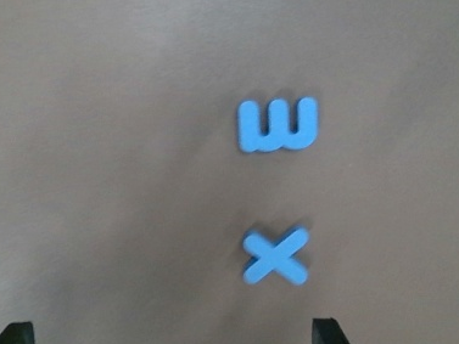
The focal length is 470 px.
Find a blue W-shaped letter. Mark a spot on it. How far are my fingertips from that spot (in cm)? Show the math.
Where the fingertips would meet: pixel (174, 327), depth ≈ 16.4 cm
Blue W-shaped letter: pixel (280, 136), depth ≈ 22.1 cm
Forward = object depth - fingertip depth = 22.1 - 16.4 = 5.7 cm
Right of the fingertips ≈ 4.6 cm
Down from the fingertips ≈ -6.9 cm
Total distance = sqrt(forward^2 + right^2 + down^2) = sqrt(5.7^2 + 4.6^2 + (-6.9)^2) = 10.1 cm
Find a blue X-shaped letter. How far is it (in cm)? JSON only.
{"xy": [272, 257], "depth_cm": 23.2}
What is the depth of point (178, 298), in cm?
24.1
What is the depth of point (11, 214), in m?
0.228
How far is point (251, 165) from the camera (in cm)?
22.9
